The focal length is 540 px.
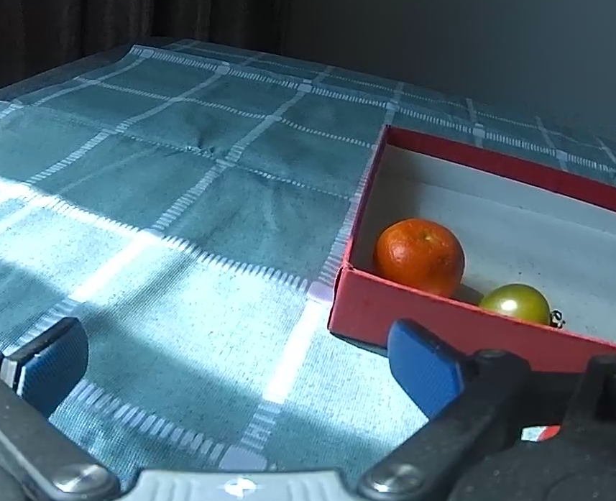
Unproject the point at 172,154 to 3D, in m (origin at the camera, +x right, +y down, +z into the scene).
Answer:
(-0.089, -0.063, 0.343)

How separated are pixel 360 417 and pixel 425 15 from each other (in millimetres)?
1164

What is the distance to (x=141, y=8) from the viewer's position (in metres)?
0.815

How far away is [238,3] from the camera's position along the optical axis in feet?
3.687

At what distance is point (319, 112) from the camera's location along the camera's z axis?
473mm

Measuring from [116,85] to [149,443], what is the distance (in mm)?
387

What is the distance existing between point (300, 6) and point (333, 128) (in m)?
0.968

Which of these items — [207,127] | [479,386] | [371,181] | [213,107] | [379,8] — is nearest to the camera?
[479,386]

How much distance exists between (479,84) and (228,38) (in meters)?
0.597

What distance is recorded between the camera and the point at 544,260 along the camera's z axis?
30.9cm

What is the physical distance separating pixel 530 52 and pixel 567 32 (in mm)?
101

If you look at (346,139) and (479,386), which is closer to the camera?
(479,386)

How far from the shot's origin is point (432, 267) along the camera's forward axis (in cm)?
23.4

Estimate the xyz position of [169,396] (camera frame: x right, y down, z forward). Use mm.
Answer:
(-47, 52, 179)

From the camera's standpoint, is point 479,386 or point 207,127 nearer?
point 479,386

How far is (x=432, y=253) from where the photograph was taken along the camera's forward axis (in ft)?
0.776

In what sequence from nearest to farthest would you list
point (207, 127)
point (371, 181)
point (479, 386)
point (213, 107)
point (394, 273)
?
1. point (479, 386)
2. point (394, 273)
3. point (371, 181)
4. point (207, 127)
5. point (213, 107)

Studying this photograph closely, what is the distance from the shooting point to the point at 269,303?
237mm

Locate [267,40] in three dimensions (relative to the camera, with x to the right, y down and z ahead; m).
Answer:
(-0.097, -0.531, 1.287)

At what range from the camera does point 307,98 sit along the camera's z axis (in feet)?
1.664

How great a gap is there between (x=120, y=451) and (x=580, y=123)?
3.991 feet

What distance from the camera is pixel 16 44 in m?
0.728

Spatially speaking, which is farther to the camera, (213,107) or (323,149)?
(213,107)
